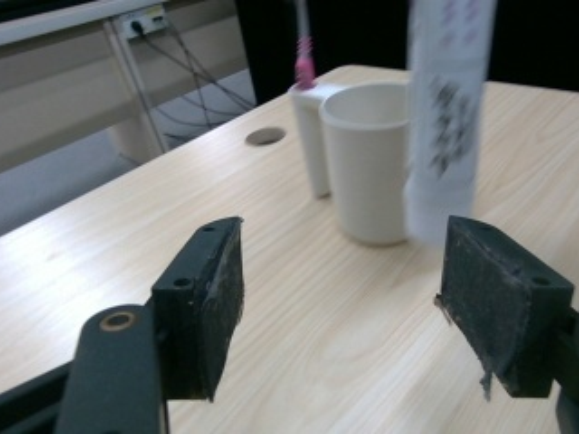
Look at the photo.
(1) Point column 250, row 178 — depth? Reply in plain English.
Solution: 399mm or so.
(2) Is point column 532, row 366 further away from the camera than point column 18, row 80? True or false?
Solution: False
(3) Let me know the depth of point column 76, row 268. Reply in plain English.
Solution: It's roughly 329mm from the lens.
